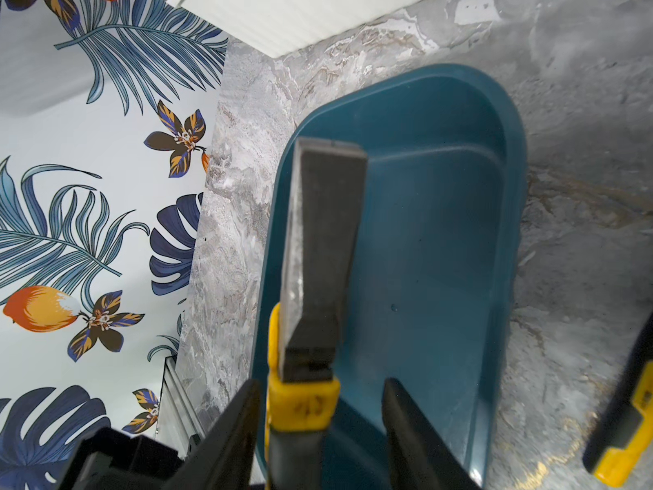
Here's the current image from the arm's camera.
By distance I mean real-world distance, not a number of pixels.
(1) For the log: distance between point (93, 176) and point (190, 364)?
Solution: About 341 millimeters
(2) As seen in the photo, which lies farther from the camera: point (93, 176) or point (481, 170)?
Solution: Point (93, 176)
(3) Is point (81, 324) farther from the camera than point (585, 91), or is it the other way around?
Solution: Point (81, 324)
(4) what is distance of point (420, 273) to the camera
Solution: About 186 millimeters
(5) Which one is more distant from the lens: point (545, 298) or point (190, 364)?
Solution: Point (190, 364)
